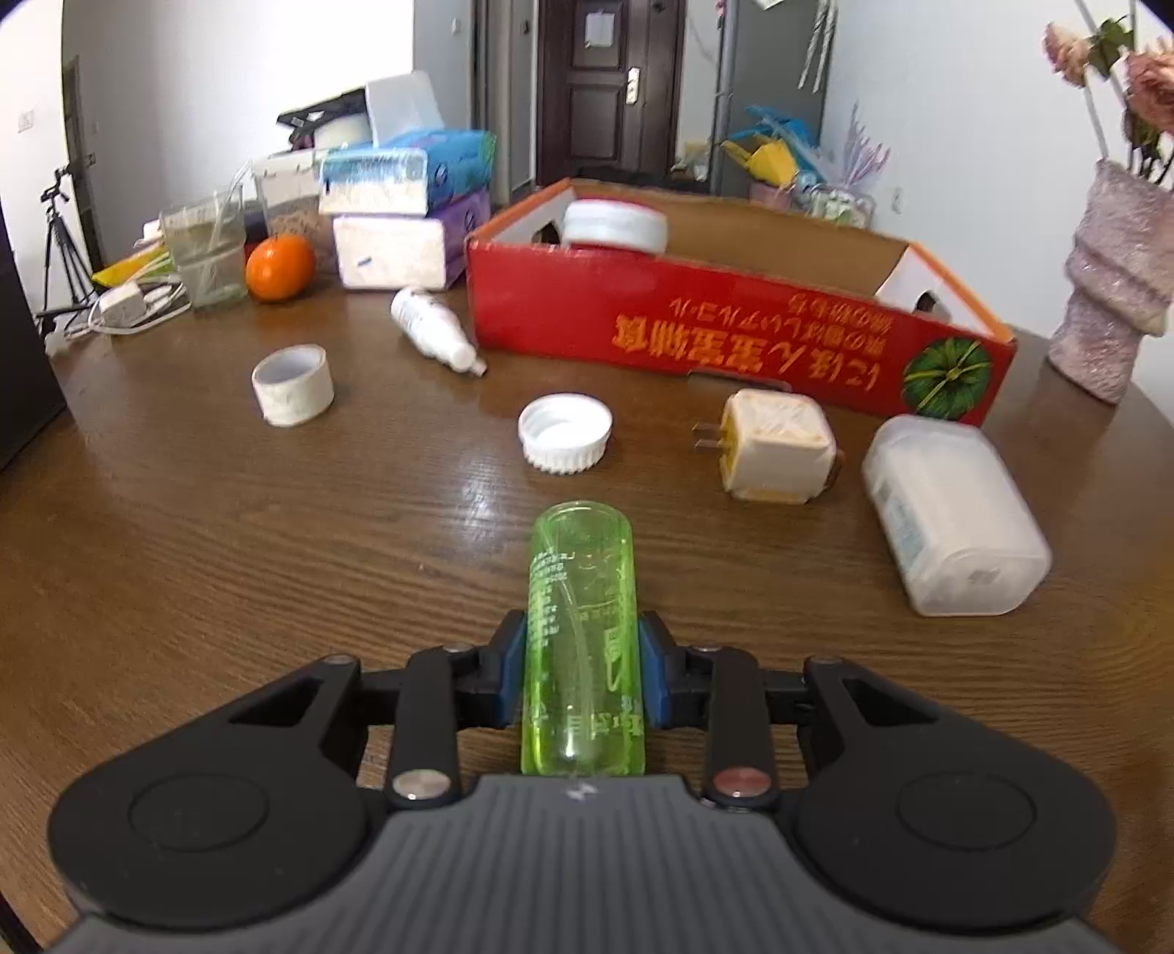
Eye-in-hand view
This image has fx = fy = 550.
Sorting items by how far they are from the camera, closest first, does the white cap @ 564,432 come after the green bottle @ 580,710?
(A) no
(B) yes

(B) yes

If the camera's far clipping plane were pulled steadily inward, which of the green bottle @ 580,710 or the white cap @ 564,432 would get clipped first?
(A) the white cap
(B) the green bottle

(A) the white cap

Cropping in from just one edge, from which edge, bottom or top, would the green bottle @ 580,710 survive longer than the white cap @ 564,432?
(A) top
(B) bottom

(A) top

